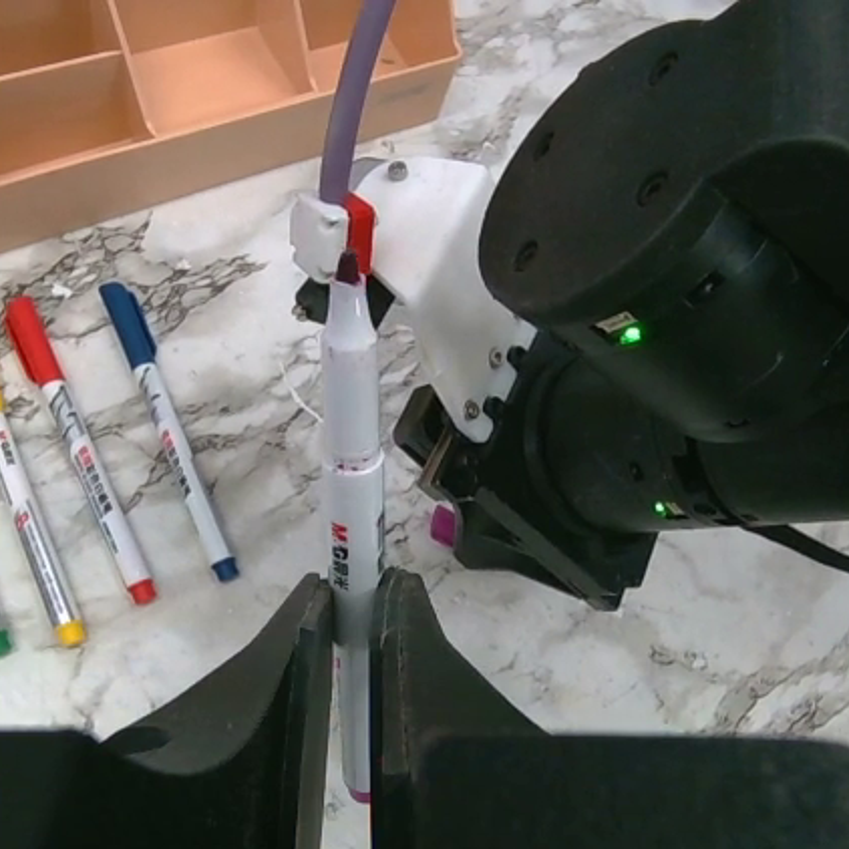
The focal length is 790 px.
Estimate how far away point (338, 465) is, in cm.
12.0
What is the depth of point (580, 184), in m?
0.141
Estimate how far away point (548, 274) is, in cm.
13.9
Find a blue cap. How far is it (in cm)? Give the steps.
Position in the image: (121, 306)
Edge pixels: (112, 282), (146, 362)
Size in pixels = √((146 - 112)² + (362 - 282)²) = 87 px
Actual size ≈ 4.0 cm
Depth = focal length × actual size / size in pixels = 790 × 4.0 / 87 = 36.3 cm
